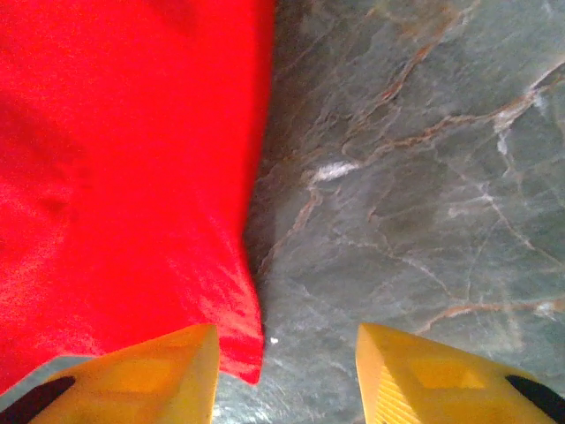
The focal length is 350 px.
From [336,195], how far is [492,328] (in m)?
0.072

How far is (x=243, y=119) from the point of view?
8.8cm

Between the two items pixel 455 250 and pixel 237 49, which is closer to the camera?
pixel 237 49

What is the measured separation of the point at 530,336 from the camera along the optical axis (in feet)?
0.370

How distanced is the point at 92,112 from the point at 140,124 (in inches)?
0.56

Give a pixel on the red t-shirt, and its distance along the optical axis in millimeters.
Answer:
[124, 177], 106 millimeters

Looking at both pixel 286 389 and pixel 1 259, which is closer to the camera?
pixel 1 259

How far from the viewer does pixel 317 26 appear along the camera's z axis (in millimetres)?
74

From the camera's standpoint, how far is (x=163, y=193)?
0.107m

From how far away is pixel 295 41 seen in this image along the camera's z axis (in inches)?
3.02

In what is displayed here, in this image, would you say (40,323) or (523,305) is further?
(40,323)

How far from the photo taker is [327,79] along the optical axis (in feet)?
0.261

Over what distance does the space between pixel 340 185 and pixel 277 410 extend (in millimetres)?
142

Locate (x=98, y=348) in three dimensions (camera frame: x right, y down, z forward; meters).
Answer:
(-0.084, 0.063, 0.154)

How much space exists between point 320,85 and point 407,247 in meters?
0.054

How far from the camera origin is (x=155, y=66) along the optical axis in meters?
0.084

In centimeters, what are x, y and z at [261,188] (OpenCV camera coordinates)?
(-0.7, -0.6, 10.1)

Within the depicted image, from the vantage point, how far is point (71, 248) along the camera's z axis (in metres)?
0.124
